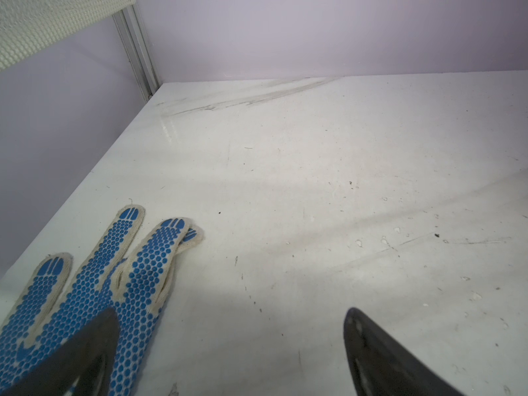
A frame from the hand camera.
Does the end effector need a leftward or rightward shift to align with the blue-dotted glove?
A) left
B) right
A)
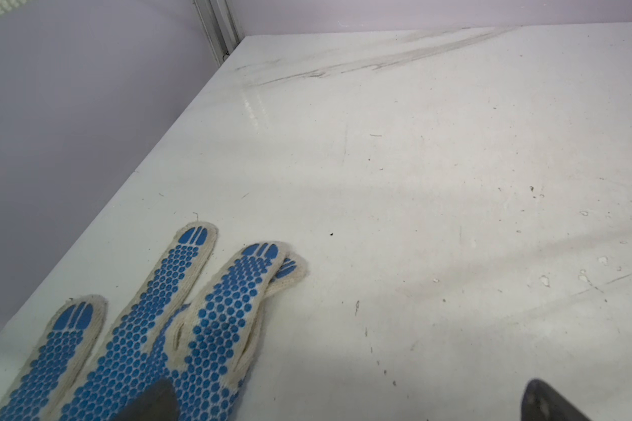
Does the end effector need a leftward or rightward shift to align with the blue-dotted glove?
A) left
B) right
A)
